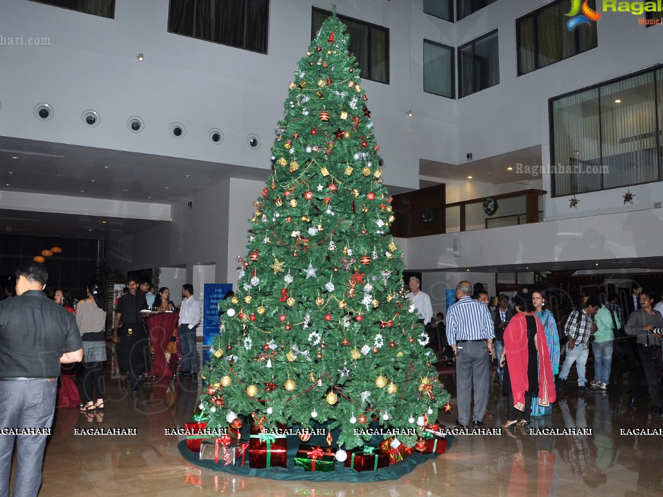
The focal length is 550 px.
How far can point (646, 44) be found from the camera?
11992 millimetres

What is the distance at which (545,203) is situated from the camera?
13.8 m

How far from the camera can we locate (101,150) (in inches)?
441

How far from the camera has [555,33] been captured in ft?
45.9

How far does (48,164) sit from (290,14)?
664cm

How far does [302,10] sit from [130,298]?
8.74 metres

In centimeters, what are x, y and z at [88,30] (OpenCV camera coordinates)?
(-479, -430, 1084)

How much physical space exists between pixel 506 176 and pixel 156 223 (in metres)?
11.7

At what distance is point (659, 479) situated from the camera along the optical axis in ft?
14.7

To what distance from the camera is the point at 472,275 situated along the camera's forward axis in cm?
1834

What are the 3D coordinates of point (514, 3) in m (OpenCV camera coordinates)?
(5.03, -6.75, 15.09)

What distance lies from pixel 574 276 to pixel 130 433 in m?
17.2

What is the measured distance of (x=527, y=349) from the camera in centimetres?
613

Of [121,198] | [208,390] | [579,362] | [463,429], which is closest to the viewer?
[208,390]

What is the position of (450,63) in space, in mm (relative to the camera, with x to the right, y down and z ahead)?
(3523, -5507, 16303)

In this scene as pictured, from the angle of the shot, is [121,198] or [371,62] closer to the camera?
[371,62]

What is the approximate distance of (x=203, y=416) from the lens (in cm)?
527

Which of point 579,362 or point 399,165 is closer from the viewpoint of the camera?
point 579,362

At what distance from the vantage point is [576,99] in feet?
44.2

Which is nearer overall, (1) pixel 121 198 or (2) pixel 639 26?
(2) pixel 639 26

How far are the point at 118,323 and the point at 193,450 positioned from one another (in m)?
3.77

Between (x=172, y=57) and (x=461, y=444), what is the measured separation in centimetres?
980

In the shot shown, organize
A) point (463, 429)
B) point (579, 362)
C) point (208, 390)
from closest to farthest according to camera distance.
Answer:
point (208, 390), point (463, 429), point (579, 362)
